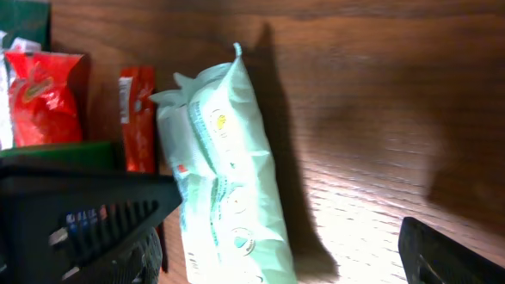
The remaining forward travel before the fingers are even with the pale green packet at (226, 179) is 1.8 inches.
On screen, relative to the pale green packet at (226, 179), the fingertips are lower.
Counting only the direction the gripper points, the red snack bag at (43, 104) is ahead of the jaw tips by 5.7 inches.
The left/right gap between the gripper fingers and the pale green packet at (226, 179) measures 0.9 inches to the left.
